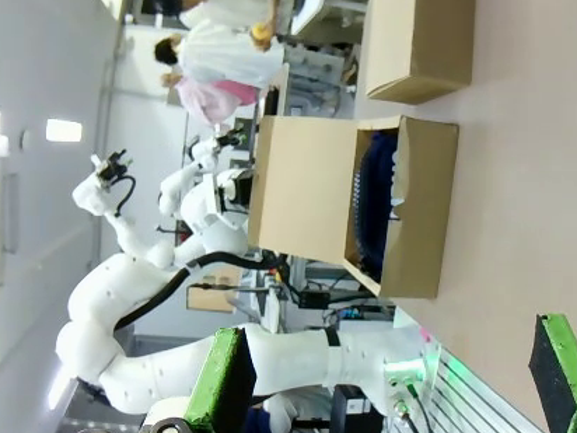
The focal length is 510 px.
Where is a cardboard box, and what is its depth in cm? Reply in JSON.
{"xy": [308, 157], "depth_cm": 91.2}
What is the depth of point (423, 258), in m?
0.676
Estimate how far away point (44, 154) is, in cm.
337.2
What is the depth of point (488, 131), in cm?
59.8
